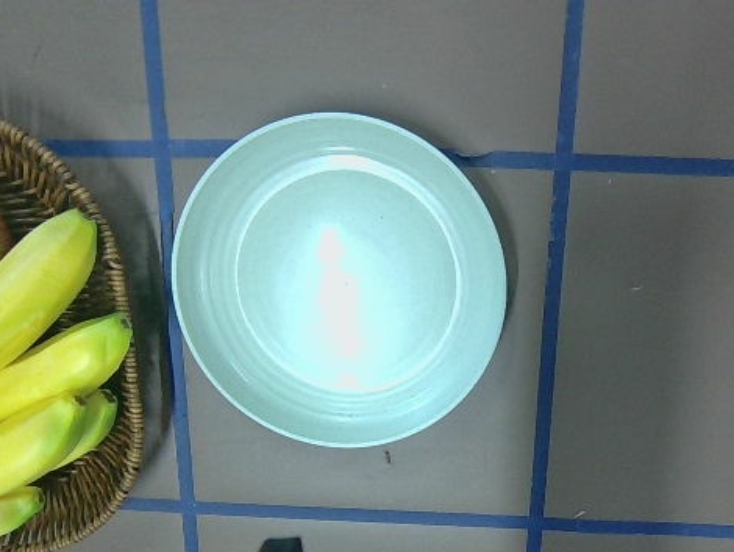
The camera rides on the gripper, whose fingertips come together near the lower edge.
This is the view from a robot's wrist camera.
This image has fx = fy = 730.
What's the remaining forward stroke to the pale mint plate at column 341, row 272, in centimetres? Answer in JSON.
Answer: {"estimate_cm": 29.9}
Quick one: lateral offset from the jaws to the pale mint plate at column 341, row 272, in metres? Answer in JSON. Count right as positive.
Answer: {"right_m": -0.097}
